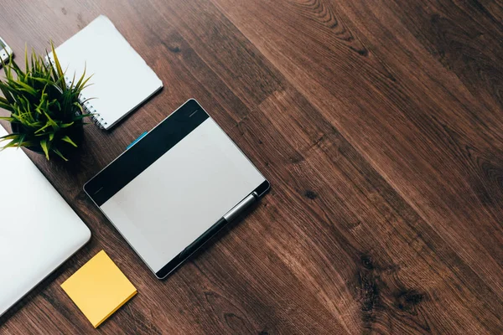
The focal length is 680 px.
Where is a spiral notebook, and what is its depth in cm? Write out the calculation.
Pixel: (107, 71)
Edges: (80, 31), (133, 110)
Apparent size = sqrt((133 - 80)^2 + (110 - 31)^2) = 95 px
Physical size ≈ 14.1 cm
Distance = focal length * physical size / apparent size = 680 * 14.1 / 95 = 100.9 cm
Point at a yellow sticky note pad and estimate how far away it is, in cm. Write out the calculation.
Pixel: (99, 288)
Edges: (85, 316), (112, 260)
Apparent size = sqrt((112 - 85)^2 + (316 - 260)^2) = 62 px
Physical size ≈ 8.8 cm
Distance = focal length * physical size / apparent size = 680 * 8.8 / 62 = 96.5 cm
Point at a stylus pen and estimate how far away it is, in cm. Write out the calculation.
Pixel: (220, 224)
Edges: (181, 256), (257, 194)
Apparent size = sqrt((257 - 181)^2 + (256 - 194)^2) = 98 px
Physical size ≈ 14.1 cm
Distance = focal length * physical size / apparent size = 680 * 14.1 / 98 = 97.8 cm
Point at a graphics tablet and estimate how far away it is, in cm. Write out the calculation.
Pixel: (176, 187)
Edges: (119, 230), (235, 145)
Apparent size = sqrt((235 - 119)^2 + (230 - 145)^2) = 144 px
Physical size ≈ 20.8 cm
Distance = focal length * physical size / apparent size = 680 * 20.8 / 144 = 98.2 cm
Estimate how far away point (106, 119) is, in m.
0.987
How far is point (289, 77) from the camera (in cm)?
101.5
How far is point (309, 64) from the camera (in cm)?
101.8
